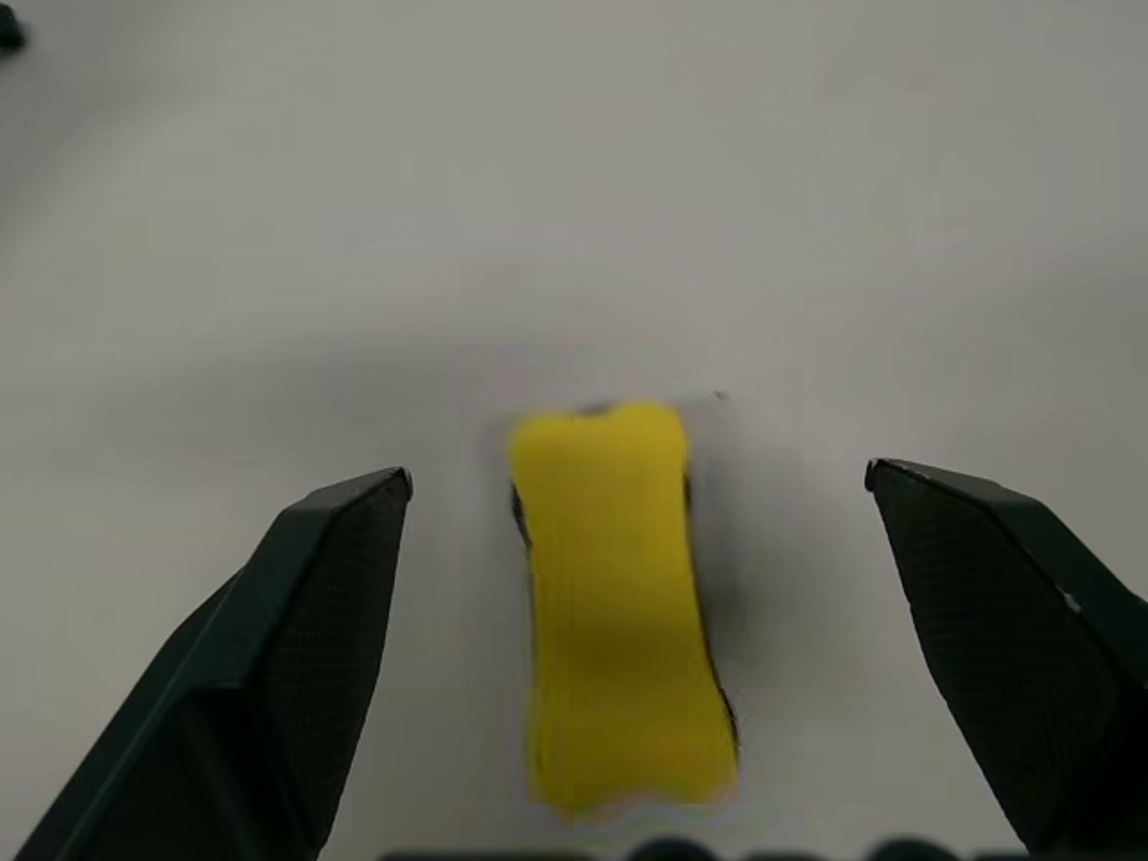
Q: How long is the yellow eraser from one end to the other? Give it in cm. Roughly is fine. Tell me briefly.
A: I'd put the yellow eraser at 7 cm.
Q: Does a 1.2 cm opening suffice to grasp the yellow eraser across its width?
A: no
Q: Estimate how far from the lens the yellow eraser is. Give it in cm. Roughly is fine. Tell me briefly.
A: 12 cm.
